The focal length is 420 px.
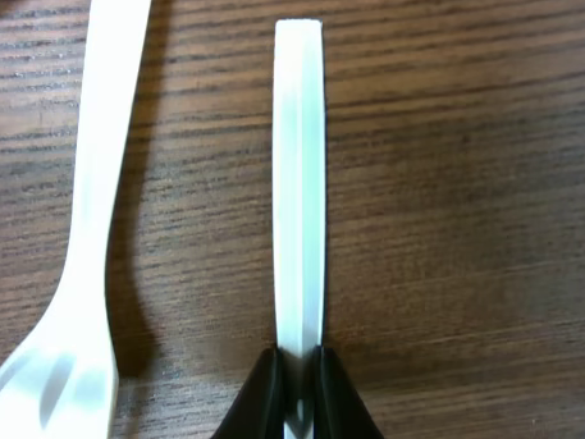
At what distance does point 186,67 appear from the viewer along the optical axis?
8.5 cm

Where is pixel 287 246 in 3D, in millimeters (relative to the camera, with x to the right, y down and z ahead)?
(-1, 6, 92)

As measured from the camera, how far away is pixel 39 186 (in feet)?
0.30

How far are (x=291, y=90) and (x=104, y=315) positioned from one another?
62 mm

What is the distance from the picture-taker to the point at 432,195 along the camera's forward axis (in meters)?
0.09

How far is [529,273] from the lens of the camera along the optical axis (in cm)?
9.3

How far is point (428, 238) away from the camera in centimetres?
9.1

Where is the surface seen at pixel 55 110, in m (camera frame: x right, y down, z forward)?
(-0.049, -0.023, 0.087)

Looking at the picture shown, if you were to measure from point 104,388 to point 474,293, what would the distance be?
0.08m

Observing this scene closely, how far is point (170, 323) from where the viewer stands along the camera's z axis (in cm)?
9.7

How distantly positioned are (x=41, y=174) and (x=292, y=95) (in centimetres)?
5.6

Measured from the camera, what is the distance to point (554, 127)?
0.282 feet

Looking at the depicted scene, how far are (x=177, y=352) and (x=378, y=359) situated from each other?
0.05m

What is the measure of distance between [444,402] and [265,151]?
0.242 feet

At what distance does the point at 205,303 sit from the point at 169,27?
2.33 inches

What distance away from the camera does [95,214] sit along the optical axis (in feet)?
0.29

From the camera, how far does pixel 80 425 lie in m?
0.09

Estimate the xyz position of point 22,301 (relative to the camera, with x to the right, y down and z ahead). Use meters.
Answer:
(-0.062, 0.019, 0.096)
